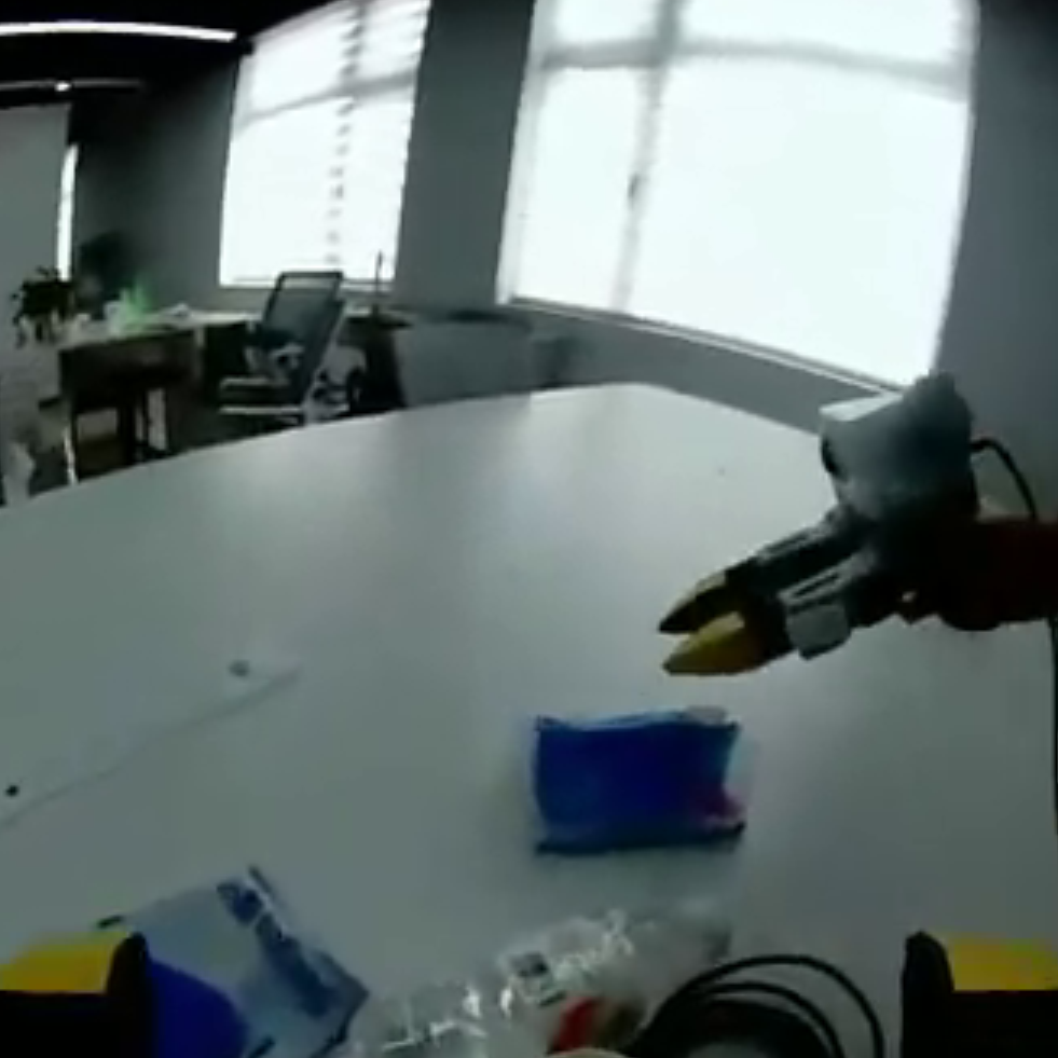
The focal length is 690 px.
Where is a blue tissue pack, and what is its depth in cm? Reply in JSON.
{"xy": [626, 784], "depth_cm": 40.8}
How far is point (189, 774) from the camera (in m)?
0.384
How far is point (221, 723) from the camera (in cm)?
42.9
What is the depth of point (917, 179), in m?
1.528
